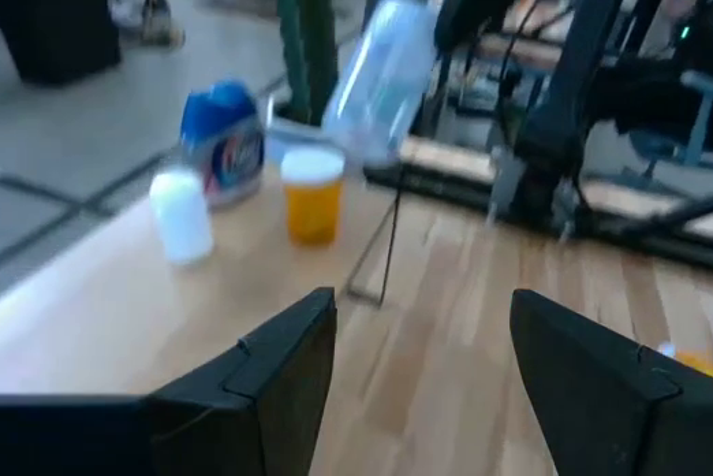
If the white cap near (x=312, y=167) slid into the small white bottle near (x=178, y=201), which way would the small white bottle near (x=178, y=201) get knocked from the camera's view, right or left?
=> left
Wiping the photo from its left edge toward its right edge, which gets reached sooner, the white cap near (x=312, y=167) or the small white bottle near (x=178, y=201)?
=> the small white bottle
